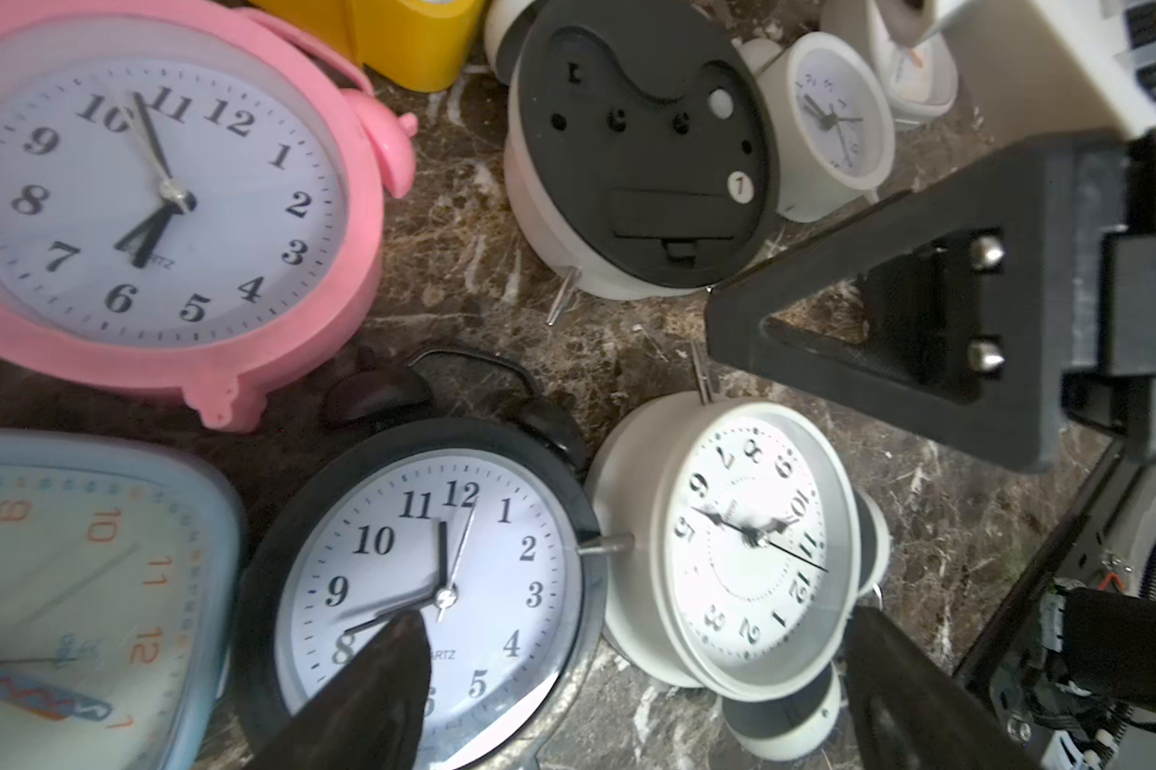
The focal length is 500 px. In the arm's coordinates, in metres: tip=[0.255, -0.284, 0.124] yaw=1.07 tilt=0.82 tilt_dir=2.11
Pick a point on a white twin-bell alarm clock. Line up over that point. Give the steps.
White twin-bell alarm clock: pixel (748, 551)
Going straight down, the gripper lands at: (512, 564)
Offset right in the picture: about 0.085 m
Offset up in the picture: about 0.000 m
Picture right, in the arm's axes = (cos(yaw), sin(yaw)) = (cos(1.07), sin(1.07)) = (0.480, 0.877)
Picture up, in the arm's axes = (-sin(yaw), cos(yaw)) = (-0.877, 0.480)
Move = offset right * picture right + offset up * picture up = 0.085 * (0.480, 0.877) + 0.000 * (-0.877, 0.480) = (0.041, 0.075) m
New position = tip + move = (0.255, -0.284) + (0.041, 0.075) = (0.296, -0.209) m
Distance to move = sqrt(0.041^2 + 0.075^2) = 0.085 m
Lined up before the move (within 0.02 m)? 0.085 >= 0.02, so no
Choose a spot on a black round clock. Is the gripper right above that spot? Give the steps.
Black round clock: pixel (429, 589)
Going straight down, the gripper lands at: (512, 564)
Offset right in the picture: about -0.026 m
Offset up in the picture: about -0.005 m
Picture right, in the arm's axes = (cos(yaw), sin(yaw)) = (cos(1.07), sin(1.07)) = (0.480, 0.877)
Picture up, in the arm's axes = (-sin(yaw), cos(yaw)) = (-0.877, 0.480)
Move = offset right * picture right + offset up * picture up = -0.026 * (0.480, 0.877) + (-0.005) * (-0.877, 0.480) = (-0.008, -0.025) m
New position = tip + move = (0.255, -0.284) + (-0.008, -0.025) = (0.247, -0.309) m
Distance to move = sqrt((-0.008)^2 + (-0.025)^2) = 0.026 m
Lined up (within 0.02 m)? 0.026 >= 0.02, so no
